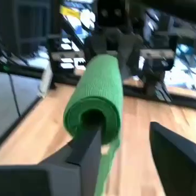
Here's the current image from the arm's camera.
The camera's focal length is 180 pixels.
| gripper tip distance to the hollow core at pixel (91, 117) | 2.3 centimetres. |
